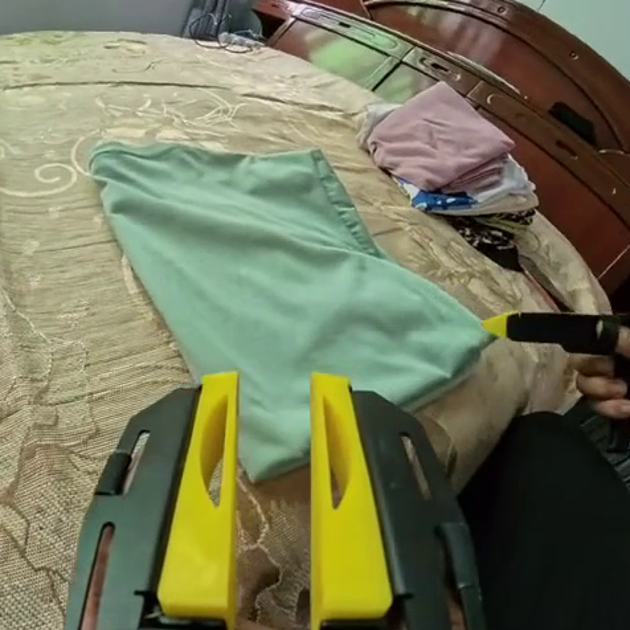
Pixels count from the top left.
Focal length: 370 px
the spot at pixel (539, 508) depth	31.9 centimeters
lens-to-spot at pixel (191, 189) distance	44.5 centimeters
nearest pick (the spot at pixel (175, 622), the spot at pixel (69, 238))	the spot at pixel (175, 622)
